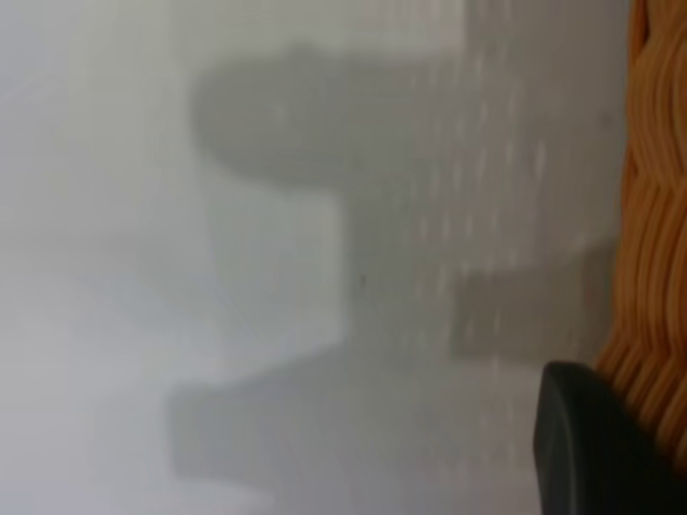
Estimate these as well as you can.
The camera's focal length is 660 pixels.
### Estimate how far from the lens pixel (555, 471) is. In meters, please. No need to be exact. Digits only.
0.11

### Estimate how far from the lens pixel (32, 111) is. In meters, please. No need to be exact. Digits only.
0.16

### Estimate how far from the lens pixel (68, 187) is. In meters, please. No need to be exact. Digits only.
0.16

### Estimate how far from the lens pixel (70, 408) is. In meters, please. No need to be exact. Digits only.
0.17

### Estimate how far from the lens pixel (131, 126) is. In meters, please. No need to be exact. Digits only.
0.16

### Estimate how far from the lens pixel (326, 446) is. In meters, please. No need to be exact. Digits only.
0.17

